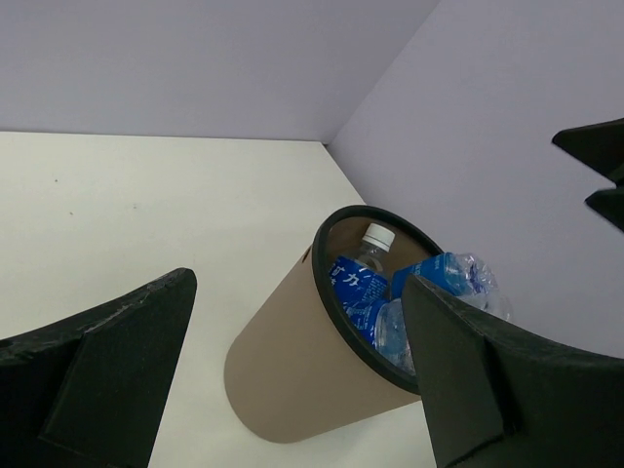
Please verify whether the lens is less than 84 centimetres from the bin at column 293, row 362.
Yes.

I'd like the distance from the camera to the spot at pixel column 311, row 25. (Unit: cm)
65

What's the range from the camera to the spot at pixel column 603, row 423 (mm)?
51

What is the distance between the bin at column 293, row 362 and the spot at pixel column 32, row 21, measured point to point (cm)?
47

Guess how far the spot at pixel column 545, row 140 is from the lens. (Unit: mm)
693

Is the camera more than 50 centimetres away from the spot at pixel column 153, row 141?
Yes.

